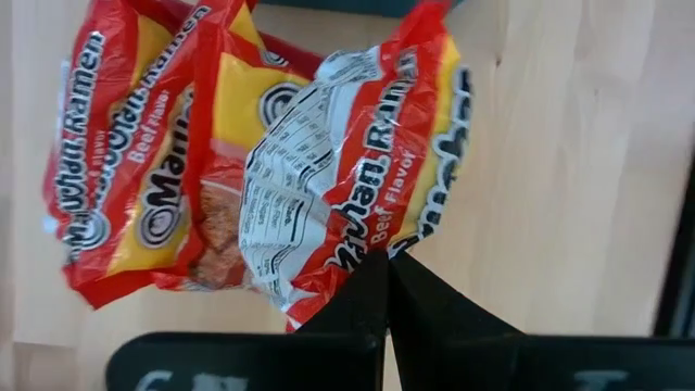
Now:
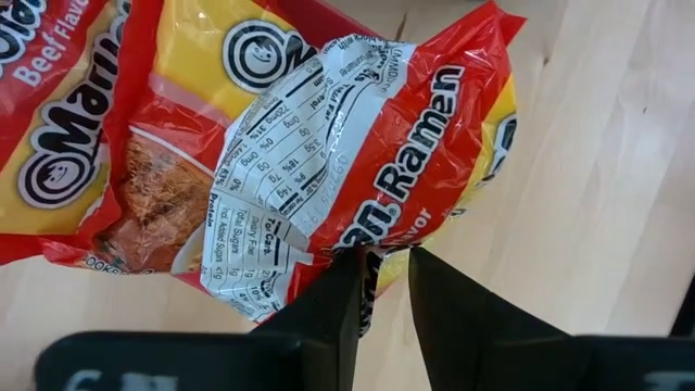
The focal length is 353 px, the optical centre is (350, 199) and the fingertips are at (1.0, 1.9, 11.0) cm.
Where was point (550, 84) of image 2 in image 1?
[505, 83]
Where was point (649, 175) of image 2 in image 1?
[612, 149]
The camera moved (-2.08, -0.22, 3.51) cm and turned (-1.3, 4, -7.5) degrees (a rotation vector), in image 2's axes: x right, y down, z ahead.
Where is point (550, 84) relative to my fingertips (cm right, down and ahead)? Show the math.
In image 1: (505, 83)
Lens distortion: small
Without the rotation = (505, 83) rotated by (1.3, -4, 7.5) degrees = (491, 97)
Parallax in x = 491 - 550 = -59 px
Pixels from centre = 491 - 350 = 141 px
Depth = (focal length * move right - pixels from centre * move ahead) / parallax = (353 * (-2.08) - 141 * 3.51) / (-59) = (-734.24 - 494.91) / (-59) = -1229.15 / (-59) = 20.8 cm
Right of the camera ≈ 11.9 cm
Down from the camera ≈ -6.9 cm
Offset = (right, down, depth) - fingertips = (11.9, -6.9, 20.8) - (1.0, 1.9, 11.0) = (10.9, -8.8, 9.8) cm
Between the fingers? no
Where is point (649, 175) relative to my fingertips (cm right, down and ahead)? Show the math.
In image 1: (612, 149)
Lens distortion: small
Without the rotation = (612, 149) rotated by (1.3, -4, 7.5) degrees = (581, 175)
Parallax in x = 581 - 649 = -68 px
Pixels from centre = 581 - 350 = 231 px
Depth = (focal length * move right - pixels from centre * move ahead) / parallax = (353 * (-2.08) - 231 * 3.51) / (-68) = (-734.24 - 810.81) / (-68) = -1545.05 / (-68) = 22.7 cm
Right of the camera ≈ 19.5 cm
Down from the camera ≈ -1.5 cm
Offset = (right, down, depth) - fingertips = (19.5, -1.5, 22.7) - (1.0, 1.9, 11.0) = (18.5, -3.4, 11.7) cm
Between the fingers? no
